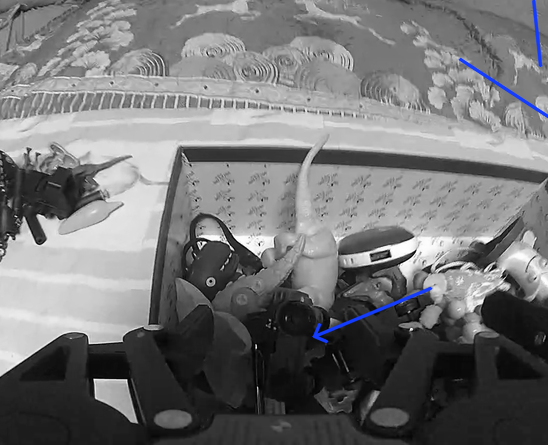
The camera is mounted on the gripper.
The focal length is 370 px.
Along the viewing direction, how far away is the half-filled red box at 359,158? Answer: ~23.5 centimetres
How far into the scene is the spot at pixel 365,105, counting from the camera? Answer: ~43.5 centimetres
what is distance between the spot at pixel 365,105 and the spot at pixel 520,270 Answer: ~28.5 centimetres
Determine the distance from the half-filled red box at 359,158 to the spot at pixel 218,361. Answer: ~15.4 centimetres
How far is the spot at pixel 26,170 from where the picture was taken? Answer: ~31.2 centimetres
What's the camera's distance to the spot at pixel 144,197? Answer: ~32.8 centimetres
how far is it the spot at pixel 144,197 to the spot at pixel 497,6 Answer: ~98.0 centimetres
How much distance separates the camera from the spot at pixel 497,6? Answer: ~71.4 centimetres
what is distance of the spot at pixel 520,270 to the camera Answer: ~22.8 centimetres
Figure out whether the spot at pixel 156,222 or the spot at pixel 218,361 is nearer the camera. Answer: the spot at pixel 218,361
